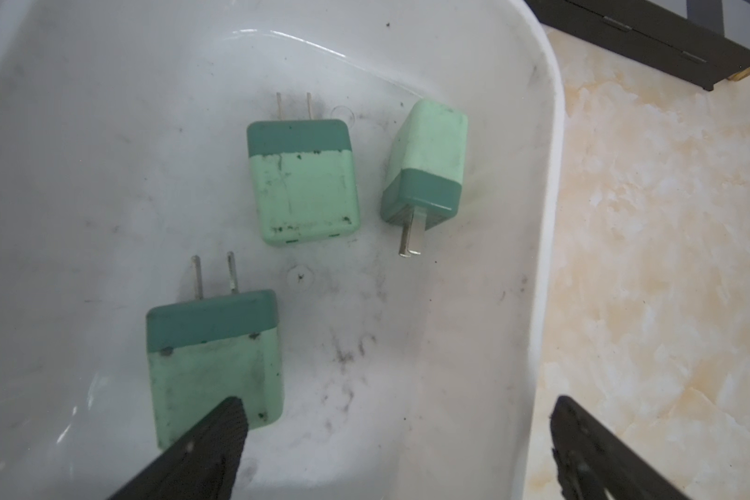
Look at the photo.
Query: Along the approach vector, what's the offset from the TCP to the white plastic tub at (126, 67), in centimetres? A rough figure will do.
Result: To be level with the white plastic tub at (126, 67), the gripper must still advance 6 cm.
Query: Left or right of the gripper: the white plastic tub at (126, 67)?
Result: To reach the white plastic tub at (126, 67), the hand has to go left.
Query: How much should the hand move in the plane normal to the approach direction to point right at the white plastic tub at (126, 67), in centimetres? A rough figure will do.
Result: Aligning the claw with the white plastic tub at (126, 67) in the end effector's frame takes 10 cm left and 9 cm up.
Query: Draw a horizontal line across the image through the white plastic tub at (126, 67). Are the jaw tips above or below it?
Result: In the image, the jaw tips are below the white plastic tub at (126, 67).
